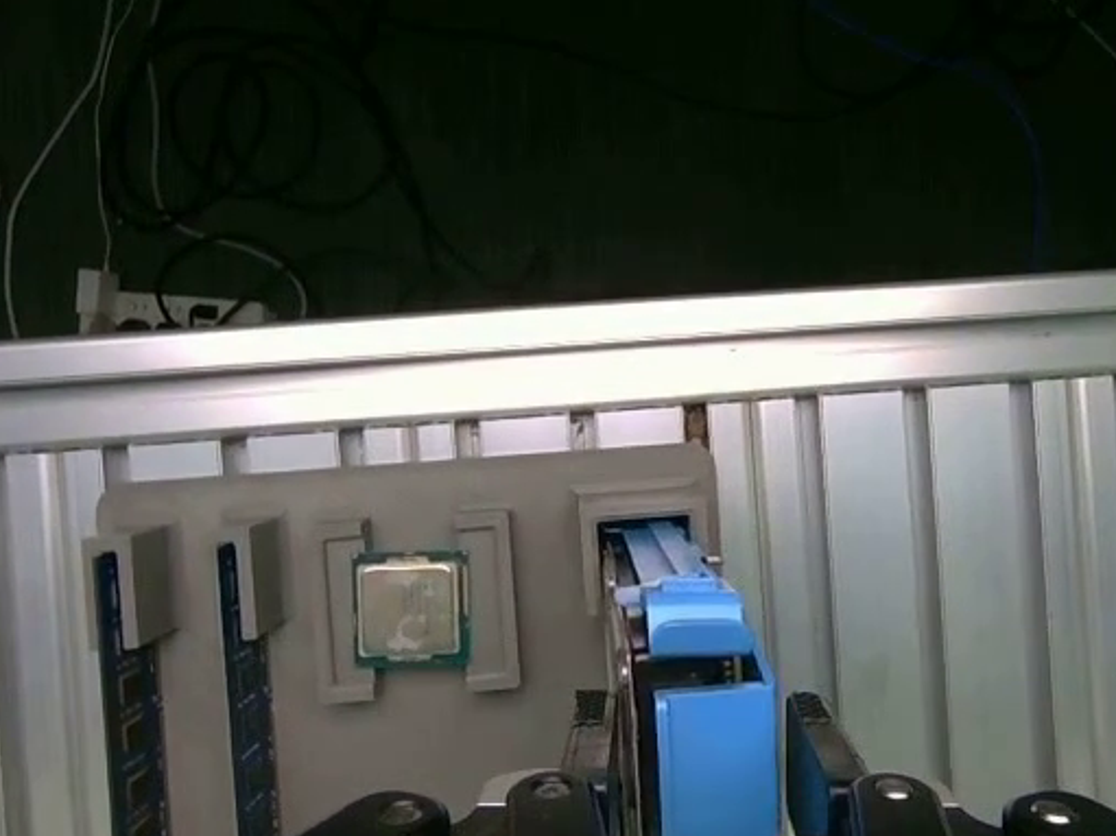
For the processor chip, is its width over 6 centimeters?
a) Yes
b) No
b)
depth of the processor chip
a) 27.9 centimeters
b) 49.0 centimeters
a)
